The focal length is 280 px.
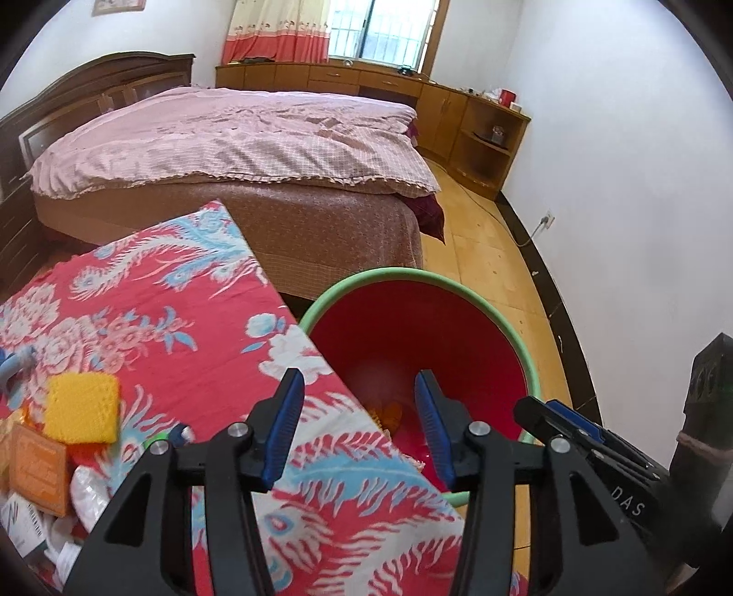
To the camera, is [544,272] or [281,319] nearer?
[281,319]

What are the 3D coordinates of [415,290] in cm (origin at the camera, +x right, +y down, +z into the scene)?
(6.0, -1.5, 32.2)

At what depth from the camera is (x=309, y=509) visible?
0.415 feet

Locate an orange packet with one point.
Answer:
[40, 472]

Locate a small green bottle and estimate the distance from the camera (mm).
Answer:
(169, 435), 119 mm

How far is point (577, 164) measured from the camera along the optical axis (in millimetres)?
1038

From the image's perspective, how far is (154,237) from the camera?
0.851 ft

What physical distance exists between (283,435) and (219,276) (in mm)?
199

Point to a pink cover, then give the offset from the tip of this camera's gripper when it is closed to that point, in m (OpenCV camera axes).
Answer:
(239,141), offset (-0.340, -0.478, 0.497)

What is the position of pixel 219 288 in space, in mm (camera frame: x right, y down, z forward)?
(-128, -14, 228)

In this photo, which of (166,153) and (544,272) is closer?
(166,153)

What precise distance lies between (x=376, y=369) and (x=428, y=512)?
28.1 cm

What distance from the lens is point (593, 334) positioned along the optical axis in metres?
0.85

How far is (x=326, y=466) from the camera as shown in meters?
0.15

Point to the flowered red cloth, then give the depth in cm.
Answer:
[160,331], 18.5 cm

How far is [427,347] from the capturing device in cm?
38.3

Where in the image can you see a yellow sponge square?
(81, 407)

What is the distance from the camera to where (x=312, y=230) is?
632mm

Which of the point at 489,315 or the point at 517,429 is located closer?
the point at 517,429

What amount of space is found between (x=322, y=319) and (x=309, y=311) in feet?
0.06

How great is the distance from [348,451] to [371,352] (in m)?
0.23

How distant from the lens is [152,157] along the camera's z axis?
1.978 ft
